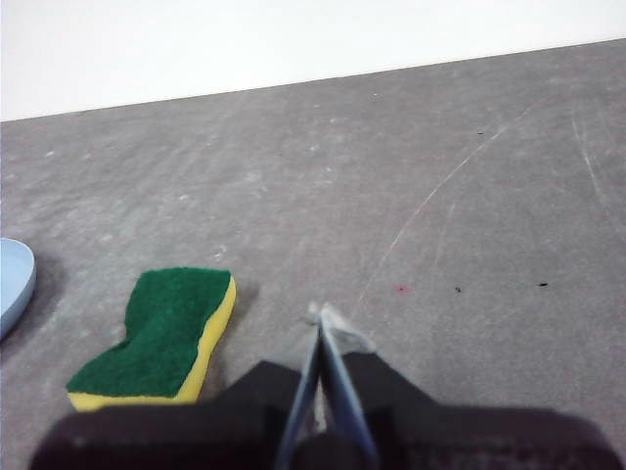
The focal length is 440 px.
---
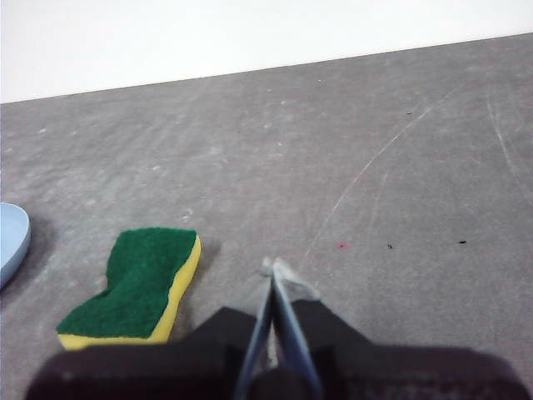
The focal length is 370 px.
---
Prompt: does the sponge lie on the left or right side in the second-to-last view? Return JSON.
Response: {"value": "left"}

